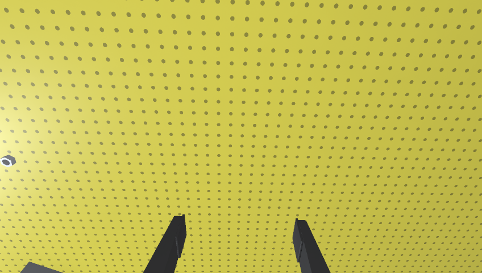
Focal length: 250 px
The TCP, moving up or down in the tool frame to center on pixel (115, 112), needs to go 41 mm up.
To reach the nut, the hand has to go left.
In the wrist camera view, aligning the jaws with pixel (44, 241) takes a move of 227 mm to the left and 117 mm down.
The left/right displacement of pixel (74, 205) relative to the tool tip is 177 mm to the left.
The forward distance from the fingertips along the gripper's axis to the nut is 83 mm.
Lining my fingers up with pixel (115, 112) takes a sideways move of 111 mm to the left.
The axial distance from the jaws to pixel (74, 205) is 86 mm.
